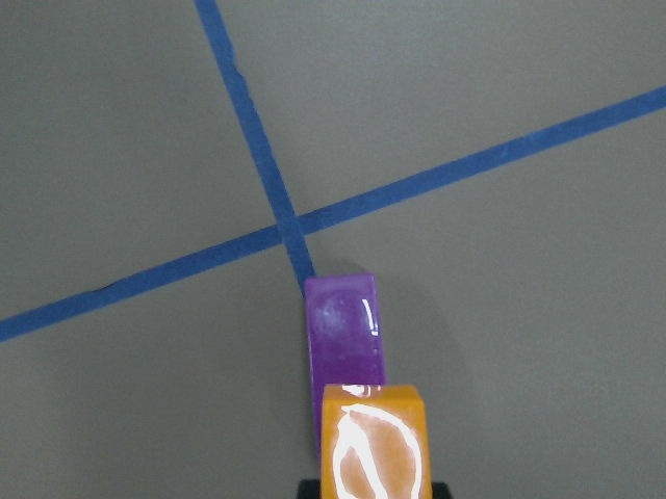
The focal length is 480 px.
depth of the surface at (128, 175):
23.7 cm
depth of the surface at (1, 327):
23.8 cm
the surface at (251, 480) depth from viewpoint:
23.6 cm
